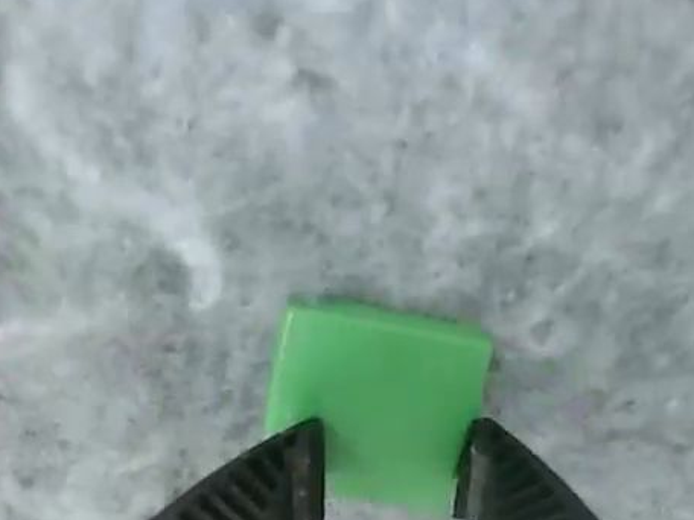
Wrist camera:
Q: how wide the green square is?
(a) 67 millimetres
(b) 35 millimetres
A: (b)
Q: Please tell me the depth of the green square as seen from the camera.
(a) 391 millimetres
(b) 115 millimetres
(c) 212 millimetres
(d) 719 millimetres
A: (b)
